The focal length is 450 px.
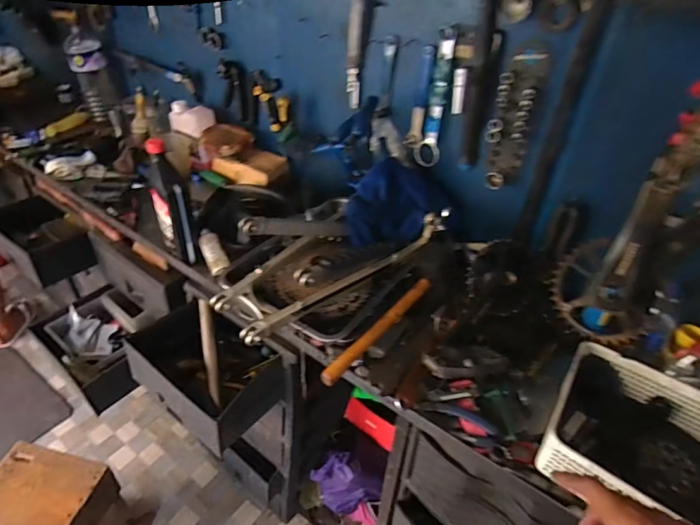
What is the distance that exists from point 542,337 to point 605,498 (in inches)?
19.31

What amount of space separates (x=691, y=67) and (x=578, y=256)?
33.2 cm

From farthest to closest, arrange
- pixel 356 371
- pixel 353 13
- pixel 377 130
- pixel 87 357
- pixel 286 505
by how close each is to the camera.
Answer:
pixel 286 505 → pixel 87 357 → pixel 377 130 → pixel 356 371 → pixel 353 13

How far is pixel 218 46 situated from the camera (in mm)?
1137

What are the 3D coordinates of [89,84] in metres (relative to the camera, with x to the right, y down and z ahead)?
(-0.831, -0.568, 1.435)

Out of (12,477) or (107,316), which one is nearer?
(12,477)

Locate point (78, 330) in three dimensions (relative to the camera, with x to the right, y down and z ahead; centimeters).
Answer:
(-73.8, 18.5, 122.2)

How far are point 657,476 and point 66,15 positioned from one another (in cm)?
175.6

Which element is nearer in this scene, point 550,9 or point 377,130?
point 550,9

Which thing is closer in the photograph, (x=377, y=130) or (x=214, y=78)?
(x=377, y=130)

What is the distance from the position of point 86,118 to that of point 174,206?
89.0 cm

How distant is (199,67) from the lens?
1.232 meters

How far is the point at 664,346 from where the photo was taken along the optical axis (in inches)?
29.73

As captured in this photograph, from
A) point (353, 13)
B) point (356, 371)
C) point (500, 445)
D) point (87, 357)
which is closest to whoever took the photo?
point (353, 13)

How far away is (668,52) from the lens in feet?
2.160

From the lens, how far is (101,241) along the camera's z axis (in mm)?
1214

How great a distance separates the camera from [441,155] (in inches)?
35.55

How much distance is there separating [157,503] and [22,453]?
18.64 inches

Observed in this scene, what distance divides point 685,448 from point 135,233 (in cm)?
113.7

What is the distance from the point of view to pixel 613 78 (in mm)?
712

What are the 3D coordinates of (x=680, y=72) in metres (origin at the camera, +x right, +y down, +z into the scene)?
(0.487, -0.280, 0.661)

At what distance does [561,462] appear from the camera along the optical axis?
0.595m

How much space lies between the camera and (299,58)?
3.387 ft
